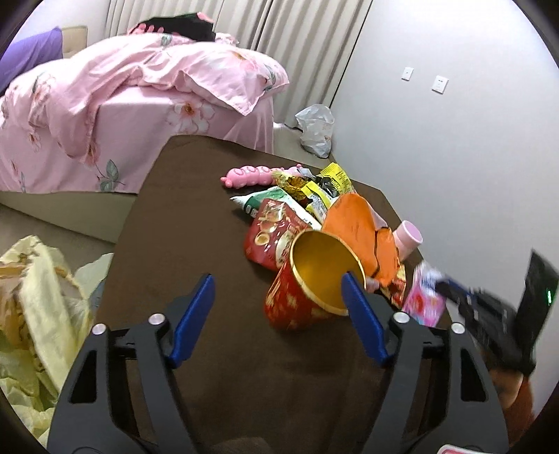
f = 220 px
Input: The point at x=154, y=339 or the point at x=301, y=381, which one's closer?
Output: the point at x=154, y=339
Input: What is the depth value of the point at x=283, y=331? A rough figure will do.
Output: 19 cm or so.
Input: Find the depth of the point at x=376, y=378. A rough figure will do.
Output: 18 cm from the camera.
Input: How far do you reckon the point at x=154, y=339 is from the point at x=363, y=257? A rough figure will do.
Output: Straight line: 21 cm.
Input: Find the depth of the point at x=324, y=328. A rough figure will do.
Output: It's 21 cm away.
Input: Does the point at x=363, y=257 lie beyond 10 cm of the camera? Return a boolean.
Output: true
